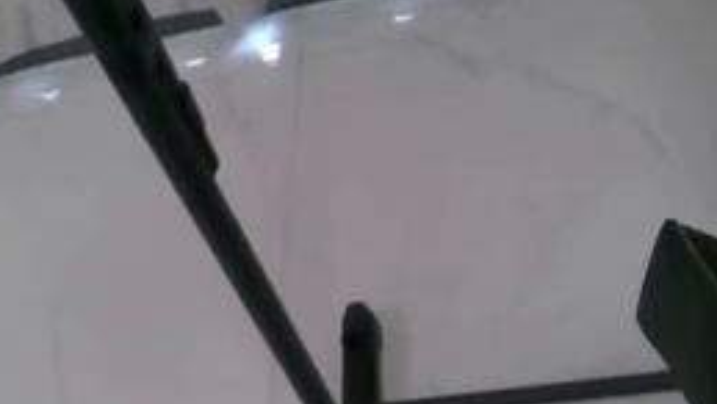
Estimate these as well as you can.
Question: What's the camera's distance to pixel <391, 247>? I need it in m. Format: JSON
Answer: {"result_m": 1.071}

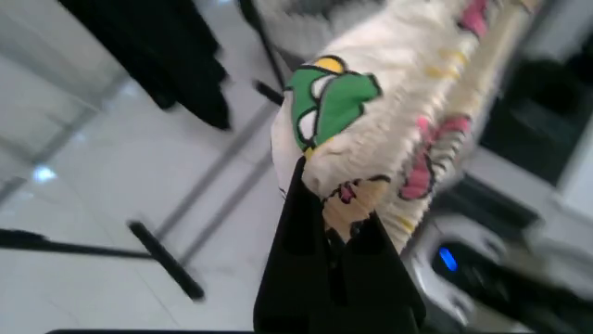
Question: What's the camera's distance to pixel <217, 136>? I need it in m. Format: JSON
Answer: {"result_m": 1.196}

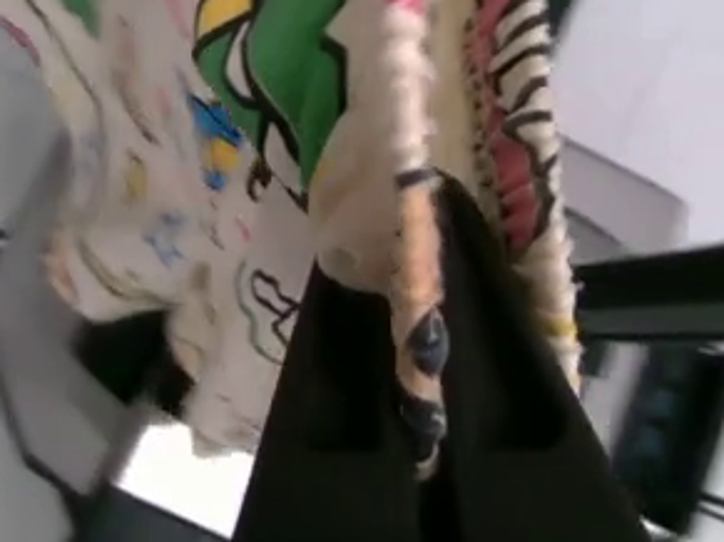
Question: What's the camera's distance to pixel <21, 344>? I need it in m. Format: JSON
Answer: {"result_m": 0.678}

